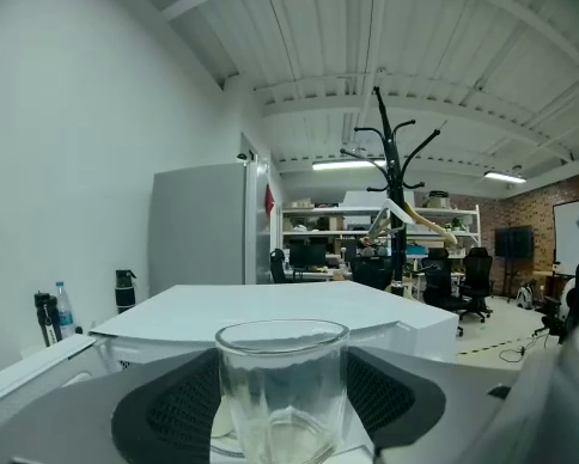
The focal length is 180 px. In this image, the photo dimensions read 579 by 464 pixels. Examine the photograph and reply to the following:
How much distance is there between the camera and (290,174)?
3.953 metres

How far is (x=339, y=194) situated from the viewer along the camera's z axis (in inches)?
152.22

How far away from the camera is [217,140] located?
1483mm

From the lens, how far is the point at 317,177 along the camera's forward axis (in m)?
3.845

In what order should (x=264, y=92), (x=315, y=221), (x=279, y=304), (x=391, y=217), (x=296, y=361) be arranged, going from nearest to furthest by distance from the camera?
(x=296, y=361), (x=279, y=304), (x=391, y=217), (x=264, y=92), (x=315, y=221)

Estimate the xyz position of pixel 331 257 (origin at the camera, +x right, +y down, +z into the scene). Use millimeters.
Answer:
(751, 445, 3121)

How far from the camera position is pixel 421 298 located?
2272 mm

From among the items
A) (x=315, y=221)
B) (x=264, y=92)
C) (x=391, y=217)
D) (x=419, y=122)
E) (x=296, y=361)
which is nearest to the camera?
(x=296, y=361)

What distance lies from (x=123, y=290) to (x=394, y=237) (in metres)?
1.115

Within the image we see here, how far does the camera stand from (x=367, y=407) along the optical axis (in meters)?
0.053

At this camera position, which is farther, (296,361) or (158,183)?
(158,183)

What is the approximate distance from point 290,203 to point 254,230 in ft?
8.995

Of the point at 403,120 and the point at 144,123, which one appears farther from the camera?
the point at 403,120

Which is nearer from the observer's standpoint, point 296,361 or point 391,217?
point 296,361

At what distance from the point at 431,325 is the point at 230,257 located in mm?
700

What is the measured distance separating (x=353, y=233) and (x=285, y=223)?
51.20 inches

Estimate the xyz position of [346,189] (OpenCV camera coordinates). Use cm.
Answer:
(121.1, -92.4, 379.8)

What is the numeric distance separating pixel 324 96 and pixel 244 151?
1.291 m

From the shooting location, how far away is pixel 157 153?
877 mm

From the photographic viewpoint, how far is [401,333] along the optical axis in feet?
0.567

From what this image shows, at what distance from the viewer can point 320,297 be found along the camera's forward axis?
0.298 m

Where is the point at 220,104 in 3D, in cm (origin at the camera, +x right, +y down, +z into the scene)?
(-64.6, -125.4, 153.3)

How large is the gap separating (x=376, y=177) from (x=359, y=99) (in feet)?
6.762
